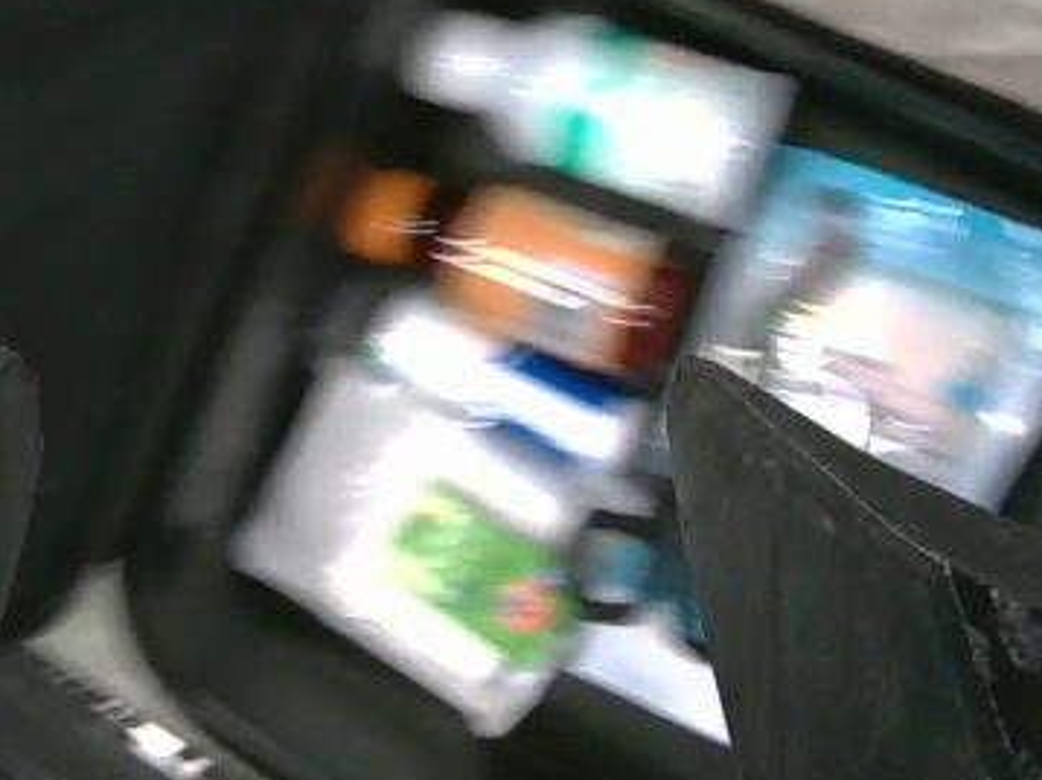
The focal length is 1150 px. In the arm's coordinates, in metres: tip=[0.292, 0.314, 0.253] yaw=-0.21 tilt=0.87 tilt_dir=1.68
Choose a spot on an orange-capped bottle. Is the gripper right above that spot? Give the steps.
Orange-capped bottle: at (580, 286)
Going straight down, the gripper lands at: (613, 260)
Error right in the image ≈ -0.010 m
Error up in the image ≈ -0.008 m
Image right, in the arm's axes = (cos(yaw), sin(yaw)) = (cos(-0.21), sin(-0.21)) = (0.978, -0.208)
Image up, in the arm's axes = (-sin(yaw), cos(yaw)) = (0.208, 0.978)
Move = error right · image right + error up · image up = -0.010 · (0.978, -0.208) + (-0.008) · (0.208, 0.978) = (-0.011, -0.006) m
New position = tip + move = (0.292, 0.314) + (-0.011, -0.006) = (0.281, 0.308) m
Length of the move = √((-0.011)² + (-0.006)²) = 0.013 m
Lined up (within 0.02 m)? 0.013 < 0.02, so yes
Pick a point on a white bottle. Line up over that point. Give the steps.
White bottle: at (656, 123)
Going straight down, the gripper lands at: (613, 260)
Error right in the image ≈ 0.011 m
Error up in the image ≈ 0.039 m
Image right, in the arm's axes = (cos(yaw), sin(yaw)) = (cos(-0.21), sin(-0.21)) = (0.978, -0.208)
Image up, in the arm's axes = (-sin(yaw), cos(yaw)) = (0.208, 0.978)
Move = error right · image right + error up · image up = 0.011 · (0.978, -0.208) + 0.039 · (0.208, 0.978) = (0.019, 0.036) m
New position = tip + move = (0.292, 0.314) + (0.019, 0.036) = (0.311, 0.350) m
Length of the move = √(0.019² + 0.036²) = 0.041 m
Lined up to begin with (within 0.02 m)? 0.041 ≥ 0.02, so no
